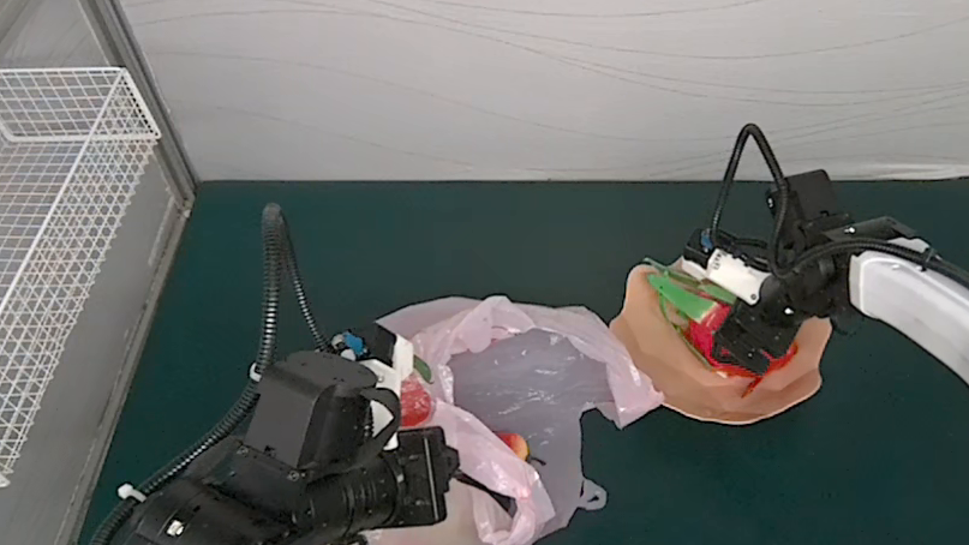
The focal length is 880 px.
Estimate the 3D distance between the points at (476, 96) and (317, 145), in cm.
25.6
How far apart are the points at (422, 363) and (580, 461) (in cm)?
26.4
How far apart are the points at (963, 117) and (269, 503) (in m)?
1.046
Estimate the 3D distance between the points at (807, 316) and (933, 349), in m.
0.238
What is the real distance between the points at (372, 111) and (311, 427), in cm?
74.8
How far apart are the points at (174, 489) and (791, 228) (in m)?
0.563
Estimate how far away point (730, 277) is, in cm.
91.4
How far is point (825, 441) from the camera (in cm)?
99.8
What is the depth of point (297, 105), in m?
1.181
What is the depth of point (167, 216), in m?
1.245
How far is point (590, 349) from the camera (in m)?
0.872
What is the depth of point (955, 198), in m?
1.259
